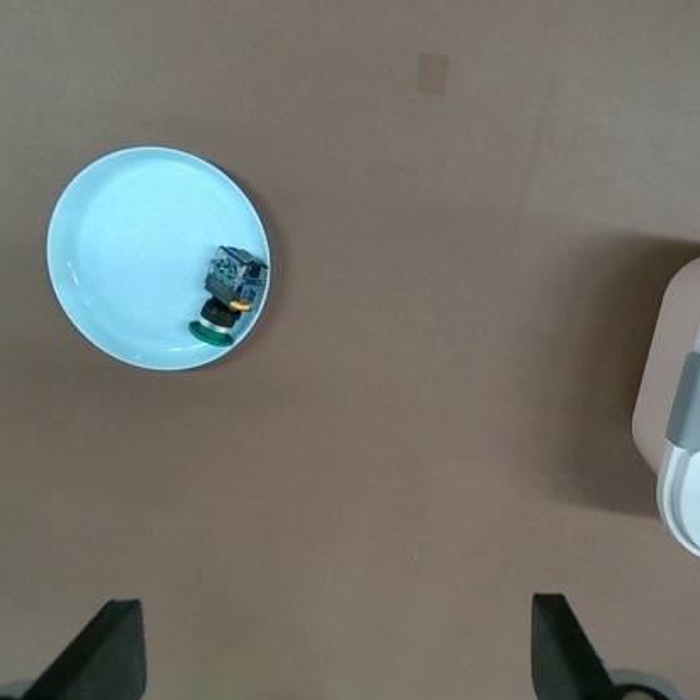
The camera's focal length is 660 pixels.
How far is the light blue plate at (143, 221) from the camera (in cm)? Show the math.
Physical size ≈ 18.2 cm
Edge pixels: (104, 349), (206, 163)
Apparent size = √((206 − 104)² + (349 − 163)²) = 212 px
Depth = focal length × physical size / apparent size = 660 × 18.2 / 212 = 56.7 cm
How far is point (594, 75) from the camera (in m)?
0.525
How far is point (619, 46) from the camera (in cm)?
51.9
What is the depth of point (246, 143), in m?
0.538
